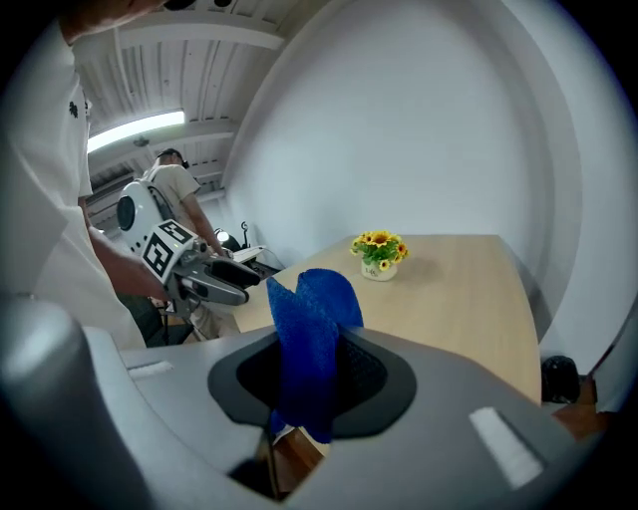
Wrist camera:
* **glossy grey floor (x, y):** not in frame
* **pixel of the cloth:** <309, 339>
